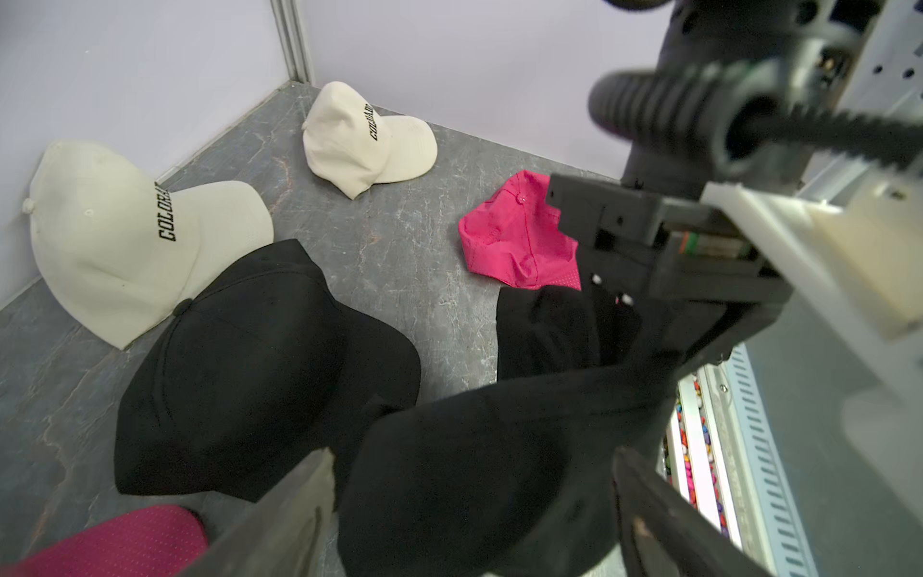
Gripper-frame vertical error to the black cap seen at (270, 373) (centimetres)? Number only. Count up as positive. -7.8
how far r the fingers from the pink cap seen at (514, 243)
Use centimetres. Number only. 39.8
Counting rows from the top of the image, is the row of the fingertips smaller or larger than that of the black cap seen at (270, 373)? larger
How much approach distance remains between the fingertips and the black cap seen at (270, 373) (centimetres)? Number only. 12.6
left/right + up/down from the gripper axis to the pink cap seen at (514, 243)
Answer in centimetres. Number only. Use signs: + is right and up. 7.2, -7.6
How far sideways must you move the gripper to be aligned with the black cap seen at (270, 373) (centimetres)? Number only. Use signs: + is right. -14.6
